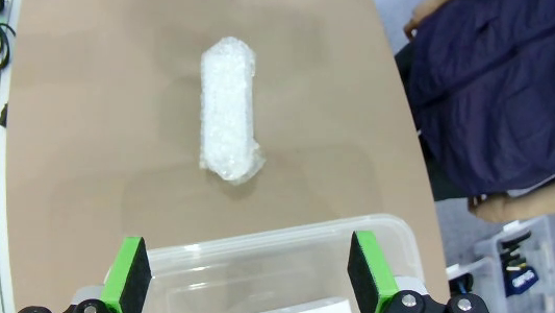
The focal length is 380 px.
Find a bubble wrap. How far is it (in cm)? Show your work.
Location: (229, 148)
Endpoints: (200, 110), (251, 111)
Apparent size = √((251 − 200)² + (111 − 110)²) = 51 px
Physical size ≈ 5.9 cm
Depth = focal length × physical size ÷ apparent size = 380 × 5.9 ÷ 51 = 44.0 cm
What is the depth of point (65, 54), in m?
0.530
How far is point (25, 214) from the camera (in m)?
0.456
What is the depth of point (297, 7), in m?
0.570
